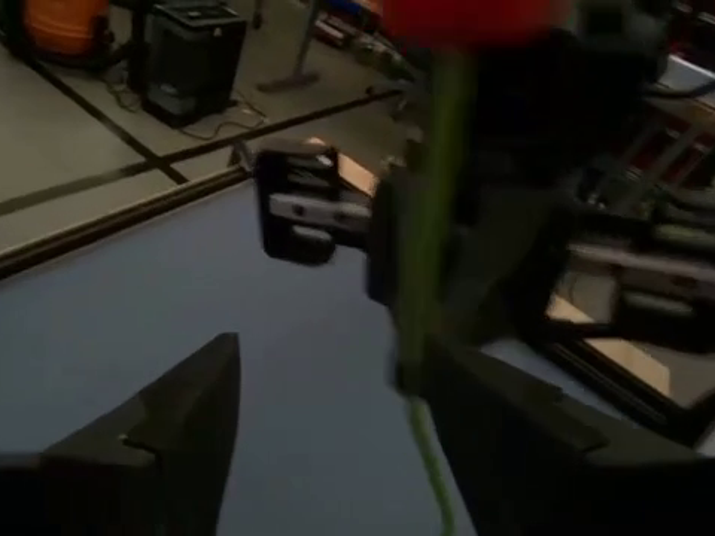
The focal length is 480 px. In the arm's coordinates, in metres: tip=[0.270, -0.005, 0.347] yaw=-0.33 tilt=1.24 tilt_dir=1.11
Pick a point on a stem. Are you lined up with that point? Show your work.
Stem: pixel (420, 298)
Where the gripper would land, going straight down: below the picture
Offset right in the picture: about 0.031 m
Offset up in the picture: about 0.035 m
Picture right, in the arm's axes = (cos(yaw), sin(yaw)) = (cos(-0.33), sin(-0.33)) = (0.946, -0.324)
Picture up, in the arm's axes = (-sin(yaw), cos(yaw)) = (0.324, 0.946)
Move = offset right * picture right + offset up * picture up = 0.031 * (0.946, -0.324) + 0.035 * (0.324, 0.946) = (0.041, 0.023) m
Goal = tip + move = (0.270, -0.005) + (0.041, 0.023) = (0.311, 0.018) m
Length of the move = sqrt(0.041^2 + 0.023^2) = 0.047 m
Lined up (within 0.02 m)? 0.047 >= 0.02, so no
